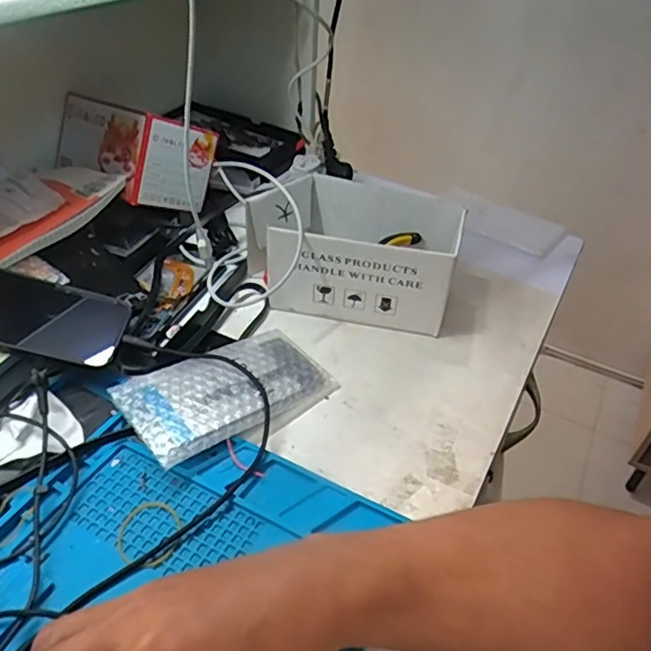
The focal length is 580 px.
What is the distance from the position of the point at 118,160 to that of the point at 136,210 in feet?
0.19

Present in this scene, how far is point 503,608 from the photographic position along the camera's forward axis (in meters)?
0.32

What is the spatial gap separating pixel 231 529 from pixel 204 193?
0.41 metres

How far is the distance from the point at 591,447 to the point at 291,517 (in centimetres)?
125.4

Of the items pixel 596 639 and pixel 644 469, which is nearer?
pixel 596 639

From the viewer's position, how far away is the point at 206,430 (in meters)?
0.44

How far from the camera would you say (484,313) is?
0.62m

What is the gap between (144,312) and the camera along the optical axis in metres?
0.55

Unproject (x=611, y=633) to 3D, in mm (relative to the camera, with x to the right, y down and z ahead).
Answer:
(159, 171, 324)

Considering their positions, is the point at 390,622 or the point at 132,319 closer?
the point at 390,622

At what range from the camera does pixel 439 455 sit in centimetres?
46.6

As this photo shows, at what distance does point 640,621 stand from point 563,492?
118.8 cm

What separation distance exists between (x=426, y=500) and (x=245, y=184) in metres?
0.50

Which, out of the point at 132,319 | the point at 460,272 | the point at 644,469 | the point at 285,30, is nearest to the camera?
the point at 132,319

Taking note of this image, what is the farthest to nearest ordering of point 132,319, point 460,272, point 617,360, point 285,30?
point 617,360
point 285,30
point 460,272
point 132,319

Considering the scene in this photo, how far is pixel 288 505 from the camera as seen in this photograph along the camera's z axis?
1.373 feet

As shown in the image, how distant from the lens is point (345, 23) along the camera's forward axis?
1570 mm

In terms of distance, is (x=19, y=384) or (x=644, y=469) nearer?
(x=19, y=384)

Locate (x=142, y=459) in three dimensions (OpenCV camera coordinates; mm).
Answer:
(-139, 101, 441)

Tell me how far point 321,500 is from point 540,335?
0.964 feet

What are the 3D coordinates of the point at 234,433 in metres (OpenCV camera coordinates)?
(-0.071, 0.084, 0.452)

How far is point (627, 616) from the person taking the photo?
0.33 m

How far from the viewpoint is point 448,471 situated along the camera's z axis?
45.6 centimetres
